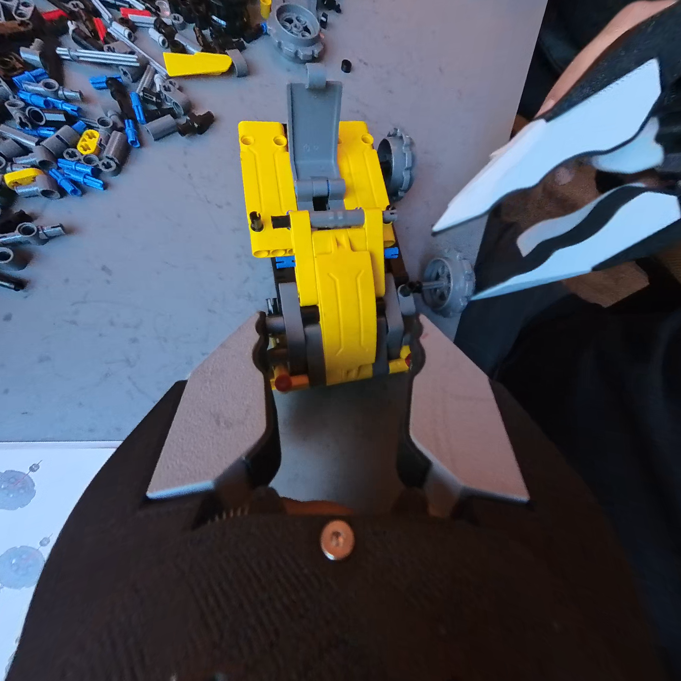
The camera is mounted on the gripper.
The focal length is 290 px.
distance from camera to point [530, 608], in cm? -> roughly 4.2 cm
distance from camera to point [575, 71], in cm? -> roughly 14.4 cm
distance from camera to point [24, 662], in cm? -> roughly 4.1 cm
